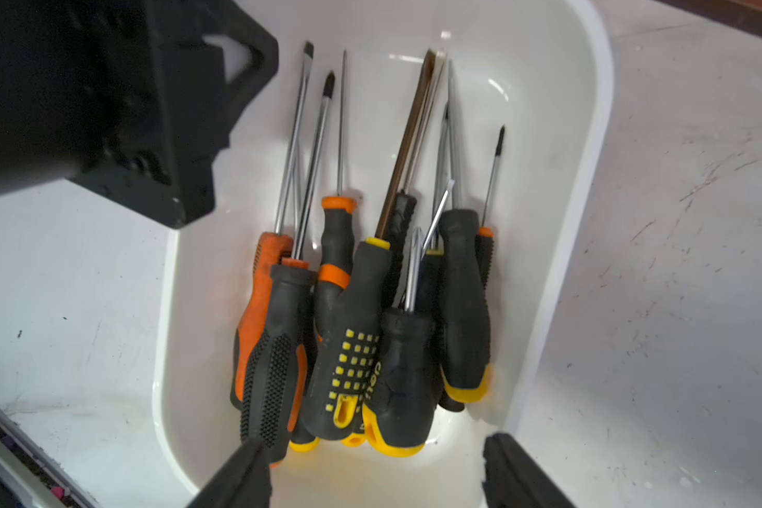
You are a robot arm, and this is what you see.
Q1. Along the line the hand is pointing, how far ahead of the fingertips does the screwdriver at (277, 361) lie?
A1. 7.5 centimeters

Q2. To grab the screwdriver at (277, 361), do I steer left or right?
A2. left

